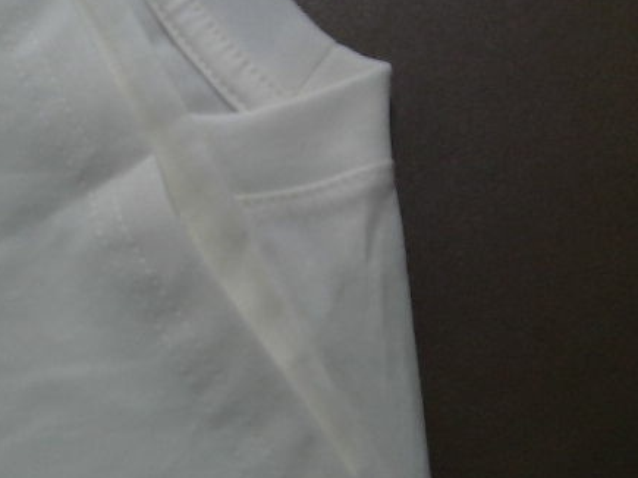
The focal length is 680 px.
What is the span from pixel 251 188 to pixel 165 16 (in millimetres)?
45

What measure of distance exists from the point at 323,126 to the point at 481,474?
0.081 meters

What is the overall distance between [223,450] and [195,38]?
0.090 meters

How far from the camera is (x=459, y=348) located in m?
0.146

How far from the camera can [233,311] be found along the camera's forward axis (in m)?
0.140

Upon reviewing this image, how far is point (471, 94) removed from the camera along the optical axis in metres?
0.154

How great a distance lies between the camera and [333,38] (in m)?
0.155

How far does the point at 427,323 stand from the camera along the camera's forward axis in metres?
0.147

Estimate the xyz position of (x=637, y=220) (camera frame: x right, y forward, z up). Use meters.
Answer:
(0.068, 0.150, 0.004)

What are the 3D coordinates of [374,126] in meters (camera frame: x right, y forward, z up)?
(0.012, 0.150, 0.025)

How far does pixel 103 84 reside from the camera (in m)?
0.148

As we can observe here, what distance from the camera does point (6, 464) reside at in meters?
0.136

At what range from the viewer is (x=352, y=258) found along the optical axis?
0.145 m

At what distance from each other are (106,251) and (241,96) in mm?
45

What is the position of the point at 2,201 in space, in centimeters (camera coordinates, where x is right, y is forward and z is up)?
(-6.9, 14.5, 0.8)

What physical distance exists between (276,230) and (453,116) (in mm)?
47

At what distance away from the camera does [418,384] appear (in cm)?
14.4
